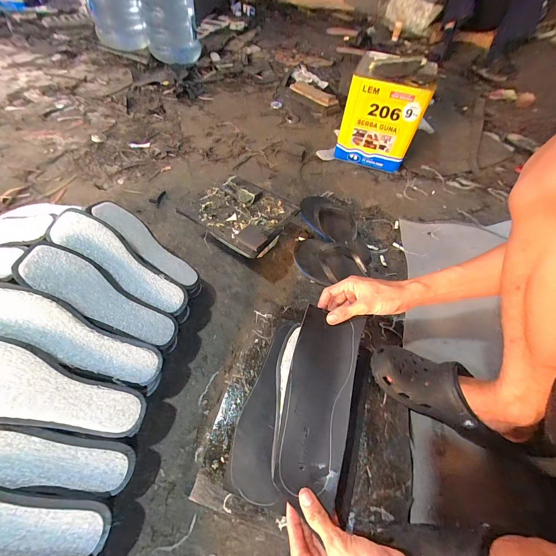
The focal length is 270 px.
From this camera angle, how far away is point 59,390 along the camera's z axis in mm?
361

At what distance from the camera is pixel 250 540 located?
15.18 inches

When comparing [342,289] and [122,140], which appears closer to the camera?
[342,289]

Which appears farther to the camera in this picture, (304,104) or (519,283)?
(304,104)

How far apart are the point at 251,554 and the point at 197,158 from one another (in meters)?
0.972

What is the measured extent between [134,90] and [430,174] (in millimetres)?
1221

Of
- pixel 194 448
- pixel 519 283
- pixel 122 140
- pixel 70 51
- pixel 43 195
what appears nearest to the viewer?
pixel 519 283

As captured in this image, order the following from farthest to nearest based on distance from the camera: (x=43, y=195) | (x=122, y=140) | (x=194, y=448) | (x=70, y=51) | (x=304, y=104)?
(x=70, y=51)
(x=304, y=104)
(x=122, y=140)
(x=43, y=195)
(x=194, y=448)

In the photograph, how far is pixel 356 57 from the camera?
51.20 inches

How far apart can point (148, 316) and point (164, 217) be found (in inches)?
14.89

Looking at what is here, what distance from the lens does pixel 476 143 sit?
3.521 feet

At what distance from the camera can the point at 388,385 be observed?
44.1 cm

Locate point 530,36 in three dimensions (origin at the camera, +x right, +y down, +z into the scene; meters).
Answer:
(1.549, -1.477, 1.626)

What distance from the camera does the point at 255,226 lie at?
58.6 cm

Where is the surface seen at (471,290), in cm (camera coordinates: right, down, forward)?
(29.7, 2.0, 40.8)

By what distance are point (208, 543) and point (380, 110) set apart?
108.7cm

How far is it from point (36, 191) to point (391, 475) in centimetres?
107.5

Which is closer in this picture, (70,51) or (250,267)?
(250,267)

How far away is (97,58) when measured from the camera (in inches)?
48.70

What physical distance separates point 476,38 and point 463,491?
2.252 m

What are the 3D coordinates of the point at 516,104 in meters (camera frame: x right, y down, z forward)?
(1.136, -0.823, 1.263)

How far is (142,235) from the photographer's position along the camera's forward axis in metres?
0.529

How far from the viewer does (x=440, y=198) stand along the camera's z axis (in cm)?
85.8
